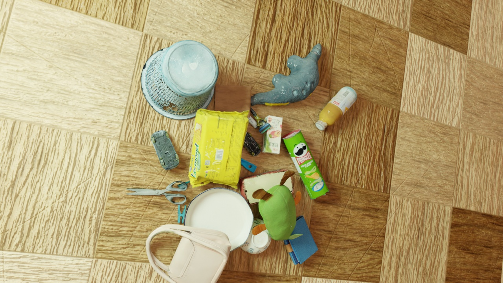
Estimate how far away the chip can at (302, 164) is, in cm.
121.9
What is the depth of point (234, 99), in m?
1.136
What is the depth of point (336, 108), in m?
1.243
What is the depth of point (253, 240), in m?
1.114
